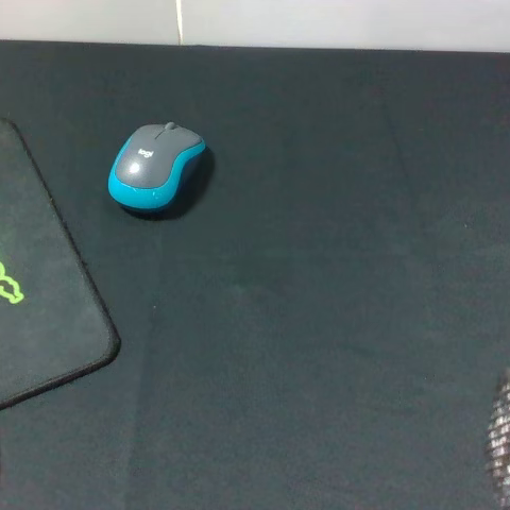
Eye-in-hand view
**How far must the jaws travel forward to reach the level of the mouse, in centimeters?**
Around 38.3 cm

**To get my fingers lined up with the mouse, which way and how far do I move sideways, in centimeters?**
Left 4.7 cm

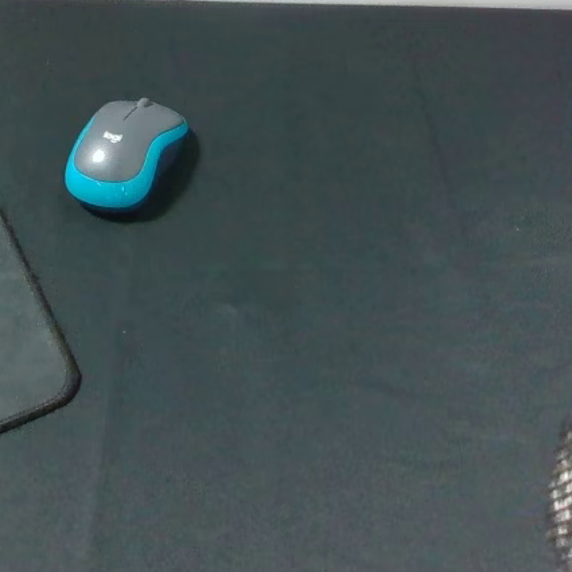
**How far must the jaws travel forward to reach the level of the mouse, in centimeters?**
Around 38.3 cm

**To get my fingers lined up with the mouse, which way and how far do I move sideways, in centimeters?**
Left 4.9 cm

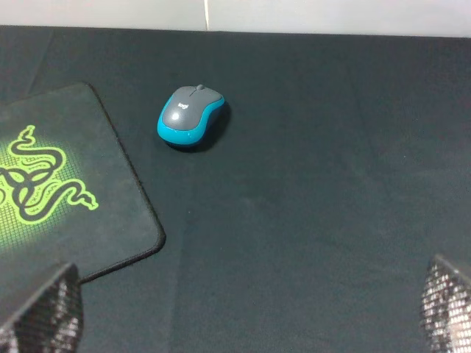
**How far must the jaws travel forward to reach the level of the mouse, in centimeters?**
Around 38.0 cm

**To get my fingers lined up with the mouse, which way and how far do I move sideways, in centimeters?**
Left 5.1 cm

